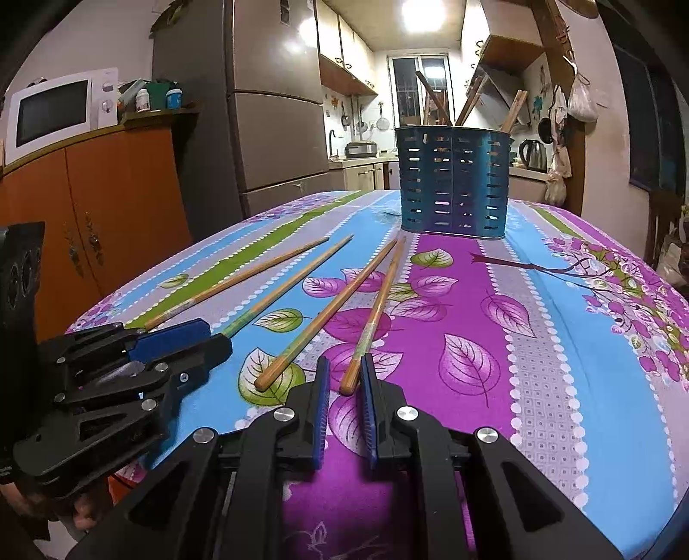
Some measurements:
What's the distance from my viewpoint to the surface at (299, 92)? (in mm) Tell me briefly. Answer: Its depth is about 839 millimeters.
Between the surface at (456, 326) and the surface at (222, 363), what's the distance? (in mm) Tell me briefly. Answer: 146 millimeters or so.
What distance separates the surface at (410, 277) from the camera? (in mm) Tell me briefly. Answer: Around 220 millimeters.
Tell me how much more distant the surface at (142, 135) is than the surface at (456, 326). (in mm) Tell me briefly. Answer: The gap is 389 millimeters.
distance the surface at (410, 277) and the surface at (221, 275)
(in mm) Tell me briefly. Answer: The distance is about 195 millimeters.
